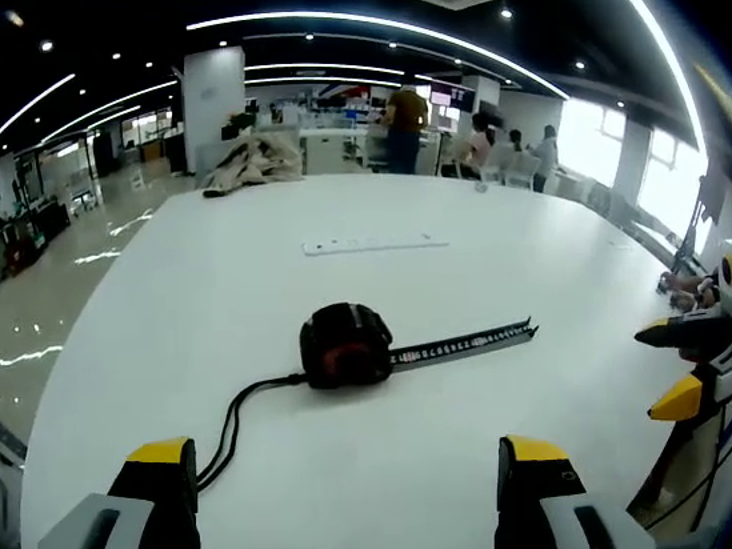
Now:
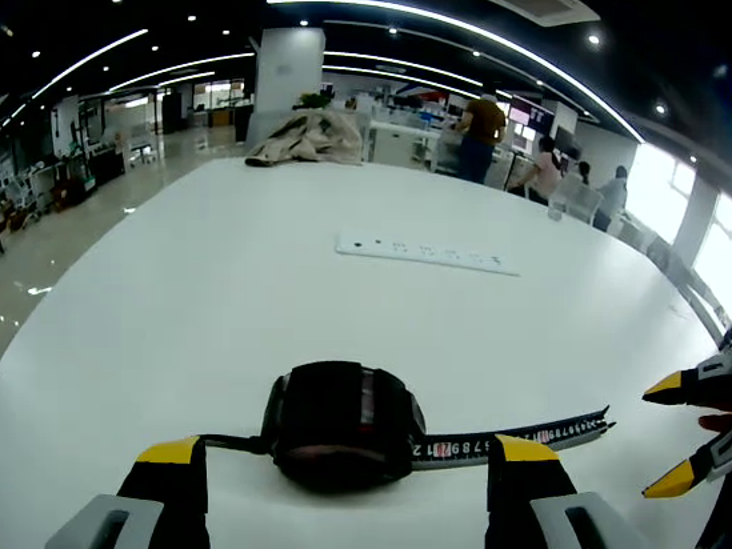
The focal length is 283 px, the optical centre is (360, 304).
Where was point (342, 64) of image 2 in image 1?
[263, 77]
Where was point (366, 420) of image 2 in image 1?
[358, 326]
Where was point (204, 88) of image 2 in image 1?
[131, 124]
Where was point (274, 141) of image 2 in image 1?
[222, 171]
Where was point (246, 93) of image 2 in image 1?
[173, 123]
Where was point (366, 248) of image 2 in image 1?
[325, 248]
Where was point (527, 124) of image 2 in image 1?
[449, 105]
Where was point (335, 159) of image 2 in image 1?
[280, 178]
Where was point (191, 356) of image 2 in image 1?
[227, 342]
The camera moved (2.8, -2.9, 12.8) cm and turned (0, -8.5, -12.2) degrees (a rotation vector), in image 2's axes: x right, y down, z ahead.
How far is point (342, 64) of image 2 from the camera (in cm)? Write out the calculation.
Same point in image 1: (263, 77)
Lens distortion: too large to triangulate
Estimated depth ≈ 439.4 cm
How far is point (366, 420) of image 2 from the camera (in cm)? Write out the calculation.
Same point in image 1: (358, 326)
Lens distortion: too large to triangulate
Estimated depth ≈ 11.7 cm
